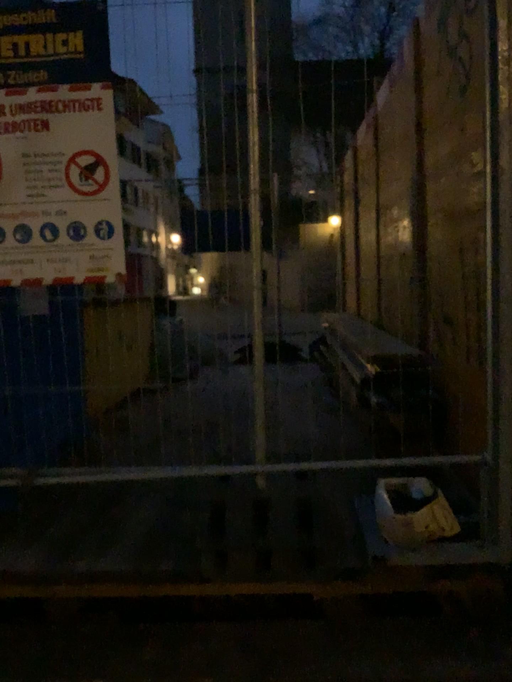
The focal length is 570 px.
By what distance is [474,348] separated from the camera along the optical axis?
5.82 feet

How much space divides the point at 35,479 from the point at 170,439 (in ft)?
4.88

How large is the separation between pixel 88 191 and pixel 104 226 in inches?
4.6

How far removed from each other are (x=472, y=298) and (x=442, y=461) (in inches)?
20.9

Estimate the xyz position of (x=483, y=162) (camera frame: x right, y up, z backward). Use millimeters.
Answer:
(751, 564, -1883)

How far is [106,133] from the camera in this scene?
1801 mm

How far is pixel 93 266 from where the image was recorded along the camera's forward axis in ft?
6.09

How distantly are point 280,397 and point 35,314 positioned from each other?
2305 millimetres

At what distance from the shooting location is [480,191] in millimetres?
1928

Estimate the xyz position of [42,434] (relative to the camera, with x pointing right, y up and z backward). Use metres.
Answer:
(-0.87, -0.42, -2.35)

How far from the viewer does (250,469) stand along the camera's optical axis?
1902 mm

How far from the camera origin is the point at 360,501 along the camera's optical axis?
214cm

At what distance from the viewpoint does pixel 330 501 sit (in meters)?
2.31

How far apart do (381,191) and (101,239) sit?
2.79 metres

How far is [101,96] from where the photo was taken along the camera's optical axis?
1780 millimetres

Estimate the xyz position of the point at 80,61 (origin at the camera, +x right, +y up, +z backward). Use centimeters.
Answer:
(-54, 84, -177)

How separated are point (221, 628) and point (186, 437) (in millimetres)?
1517

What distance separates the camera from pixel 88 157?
180cm
